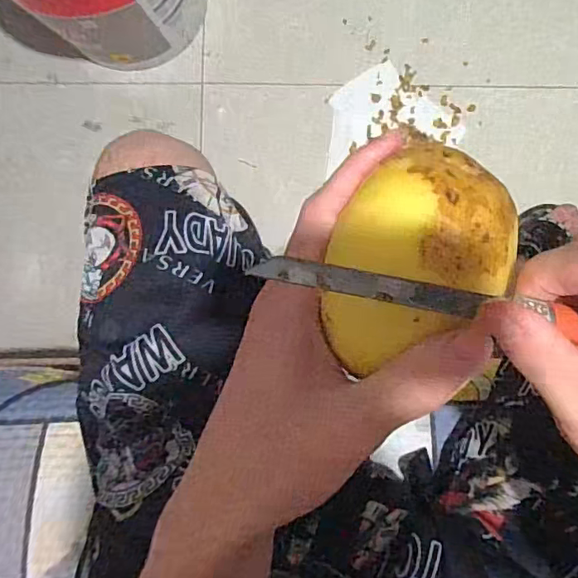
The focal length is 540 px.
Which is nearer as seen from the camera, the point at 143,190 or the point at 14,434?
the point at 143,190

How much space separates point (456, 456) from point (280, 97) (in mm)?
703

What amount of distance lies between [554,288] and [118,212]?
0.345 meters

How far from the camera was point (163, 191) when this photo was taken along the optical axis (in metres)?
0.433

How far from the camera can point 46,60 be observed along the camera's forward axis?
0.997 metres

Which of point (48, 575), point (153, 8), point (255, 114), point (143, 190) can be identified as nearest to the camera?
point (143, 190)

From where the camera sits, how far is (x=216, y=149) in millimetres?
955

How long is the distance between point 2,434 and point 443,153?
53.2 centimetres

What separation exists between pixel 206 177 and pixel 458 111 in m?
0.648

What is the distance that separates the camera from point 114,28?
2.631ft

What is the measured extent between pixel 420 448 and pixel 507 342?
15.04 inches

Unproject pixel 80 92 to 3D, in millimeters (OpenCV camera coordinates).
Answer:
(-359, -355, 975)

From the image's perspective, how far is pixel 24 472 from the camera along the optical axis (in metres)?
0.569

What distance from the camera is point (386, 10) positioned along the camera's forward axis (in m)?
0.928

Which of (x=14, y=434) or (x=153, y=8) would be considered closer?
(x=14, y=434)

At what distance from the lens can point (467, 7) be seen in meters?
0.910

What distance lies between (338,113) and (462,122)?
0.228 meters

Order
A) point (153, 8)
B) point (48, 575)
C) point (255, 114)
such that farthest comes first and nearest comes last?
point (255, 114), point (153, 8), point (48, 575)

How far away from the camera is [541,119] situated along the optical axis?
91.0 cm

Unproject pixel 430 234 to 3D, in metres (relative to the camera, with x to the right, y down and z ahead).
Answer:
(0.050, -0.020, 0.180)

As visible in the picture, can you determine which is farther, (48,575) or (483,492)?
(48,575)

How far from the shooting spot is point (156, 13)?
32.02 inches

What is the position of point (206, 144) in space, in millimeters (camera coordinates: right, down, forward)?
(-140, -262, 957)
